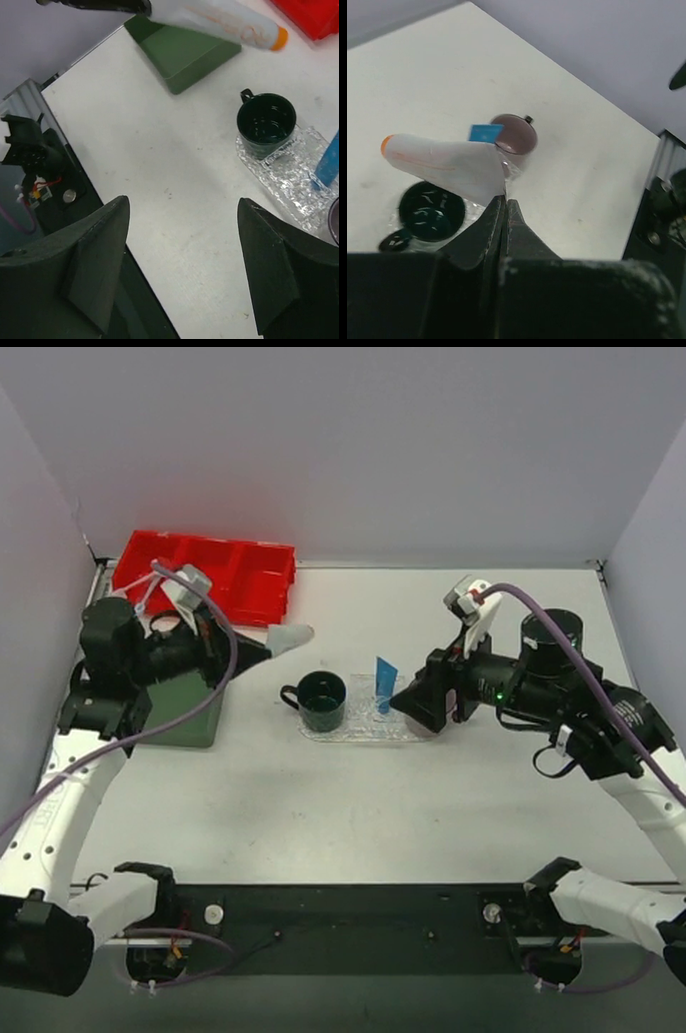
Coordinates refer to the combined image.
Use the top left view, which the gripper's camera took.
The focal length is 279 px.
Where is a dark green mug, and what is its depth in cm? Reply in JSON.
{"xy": [266, 120], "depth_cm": 49.6}
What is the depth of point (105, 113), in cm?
62.5
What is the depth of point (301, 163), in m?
0.47
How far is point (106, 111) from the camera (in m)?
0.63
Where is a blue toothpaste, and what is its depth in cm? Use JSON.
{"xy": [330, 159], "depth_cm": 33.8}
